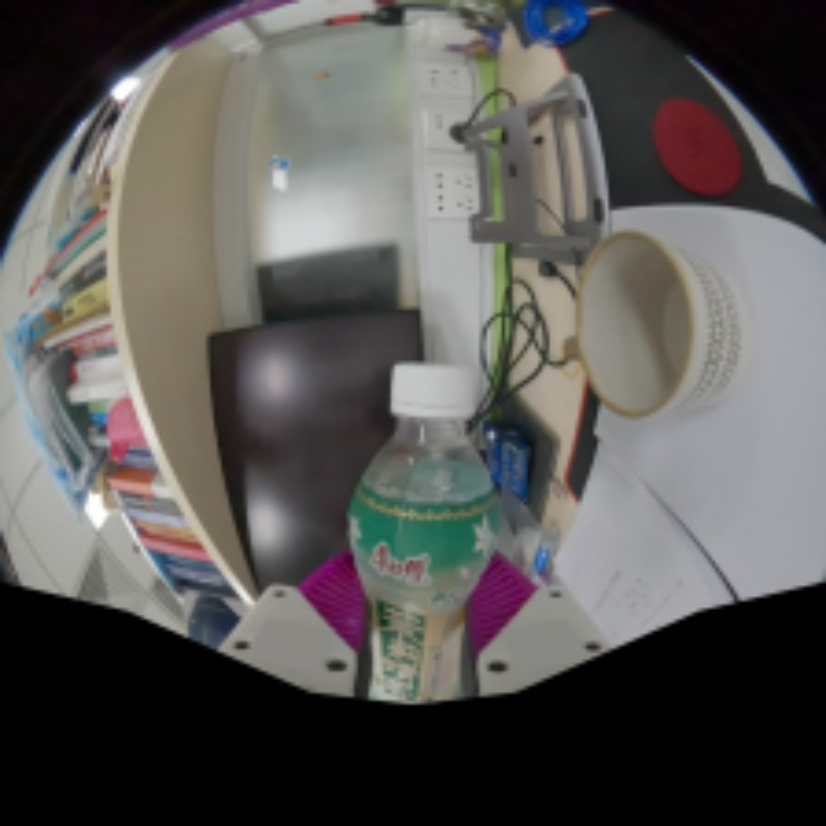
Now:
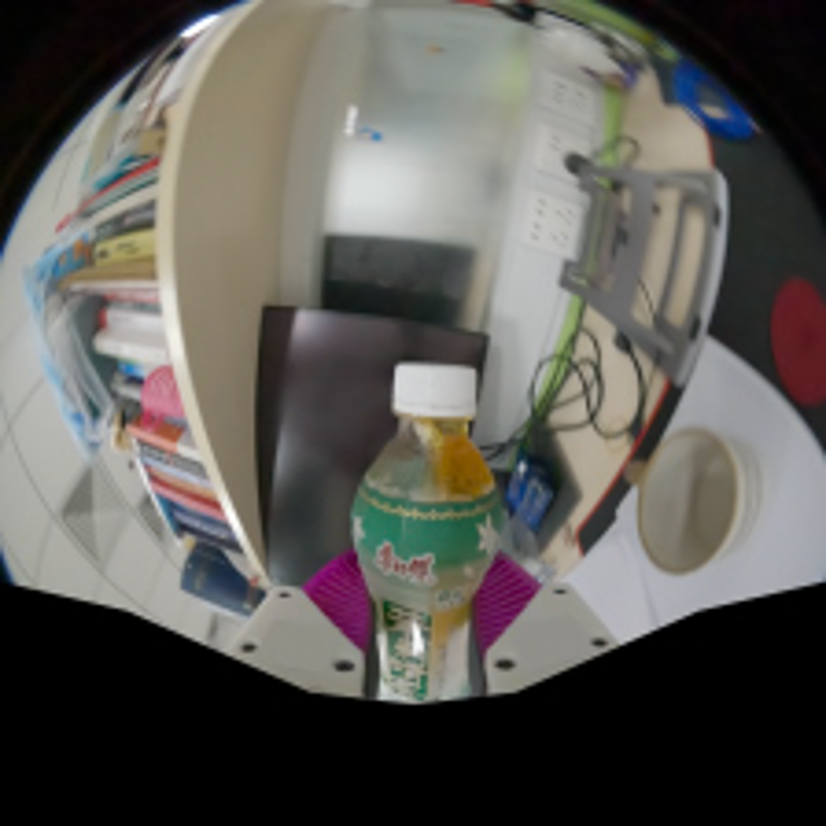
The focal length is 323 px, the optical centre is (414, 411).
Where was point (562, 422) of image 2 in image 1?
[521, 377]
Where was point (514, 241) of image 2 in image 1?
[422, 218]
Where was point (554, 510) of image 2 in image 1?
[537, 467]
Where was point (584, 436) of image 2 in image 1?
[543, 379]
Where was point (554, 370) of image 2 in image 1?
[500, 331]
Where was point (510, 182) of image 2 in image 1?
[407, 169]
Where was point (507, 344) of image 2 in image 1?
[444, 318]
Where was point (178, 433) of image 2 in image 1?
[152, 475]
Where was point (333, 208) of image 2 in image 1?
[260, 238]
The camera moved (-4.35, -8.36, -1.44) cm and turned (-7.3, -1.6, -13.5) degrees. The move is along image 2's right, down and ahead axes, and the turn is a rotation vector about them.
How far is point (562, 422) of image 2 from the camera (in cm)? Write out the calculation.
Match in image 1: (521, 377)
Lens distortion: too large to triangulate
Depth: about 47.1 cm
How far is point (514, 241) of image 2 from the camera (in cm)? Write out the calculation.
Match in image 1: (422, 218)
Lens distortion: too large to triangulate
Depth: about 38.1 cm
